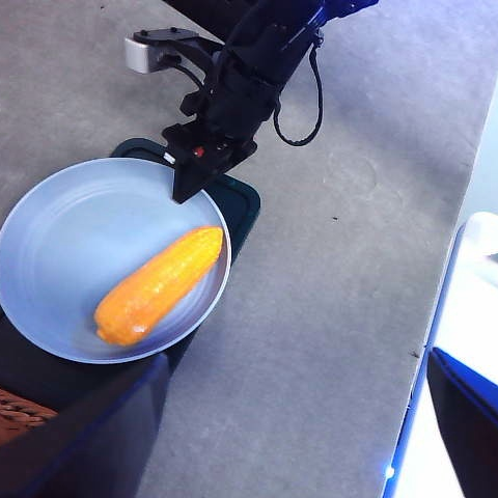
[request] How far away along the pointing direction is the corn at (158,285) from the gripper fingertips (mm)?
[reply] 261
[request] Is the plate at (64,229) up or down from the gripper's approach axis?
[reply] down
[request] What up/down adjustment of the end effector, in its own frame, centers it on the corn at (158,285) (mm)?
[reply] down by 99
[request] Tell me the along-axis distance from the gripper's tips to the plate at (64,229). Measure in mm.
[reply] 324
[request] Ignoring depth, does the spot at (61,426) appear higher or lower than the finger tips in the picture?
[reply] lower
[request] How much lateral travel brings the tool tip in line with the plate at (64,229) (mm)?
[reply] left by 224
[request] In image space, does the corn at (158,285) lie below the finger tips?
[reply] no
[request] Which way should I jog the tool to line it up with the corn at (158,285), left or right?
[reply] left
